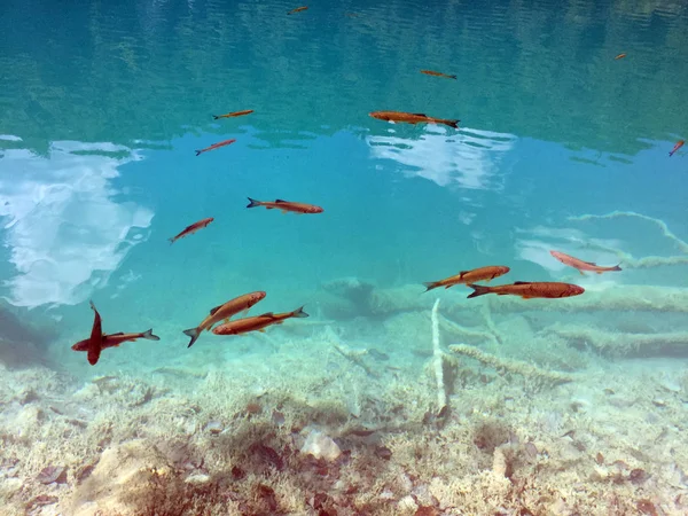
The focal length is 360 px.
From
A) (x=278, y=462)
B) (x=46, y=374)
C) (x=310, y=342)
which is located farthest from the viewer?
(x=310, y=342)

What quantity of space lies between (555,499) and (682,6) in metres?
47.2

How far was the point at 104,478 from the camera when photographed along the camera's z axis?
327 cm

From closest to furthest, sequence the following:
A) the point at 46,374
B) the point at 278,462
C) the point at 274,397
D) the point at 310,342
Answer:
the point at 278,462, the point at 274,397, the point at 46,374, the point at 310,342

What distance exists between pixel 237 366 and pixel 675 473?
8.41 meters

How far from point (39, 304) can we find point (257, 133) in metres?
12.6

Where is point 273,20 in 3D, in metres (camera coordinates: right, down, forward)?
(-5.36, -18.08, 27.70)

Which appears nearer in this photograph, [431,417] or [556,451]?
[556,451]

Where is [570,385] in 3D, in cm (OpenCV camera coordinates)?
(447, 253, 720)

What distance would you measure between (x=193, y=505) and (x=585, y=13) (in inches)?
1683

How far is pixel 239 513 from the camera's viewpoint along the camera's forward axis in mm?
2984

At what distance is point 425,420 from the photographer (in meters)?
4.88

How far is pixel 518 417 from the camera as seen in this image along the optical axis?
514 centimetres

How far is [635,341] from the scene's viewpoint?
923 cm

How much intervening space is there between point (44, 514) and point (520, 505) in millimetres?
4297

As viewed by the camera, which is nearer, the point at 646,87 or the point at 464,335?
the point at 464,335

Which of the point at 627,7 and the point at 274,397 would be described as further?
the point at 627,7

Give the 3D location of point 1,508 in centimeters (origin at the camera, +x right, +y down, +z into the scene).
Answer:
(-314, 230, 335)

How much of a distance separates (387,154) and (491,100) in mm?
5859

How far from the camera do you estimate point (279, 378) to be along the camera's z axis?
6828 millimetres

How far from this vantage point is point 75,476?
12.7ft

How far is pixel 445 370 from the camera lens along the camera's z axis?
253 inches

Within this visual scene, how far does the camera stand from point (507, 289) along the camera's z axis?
277cm
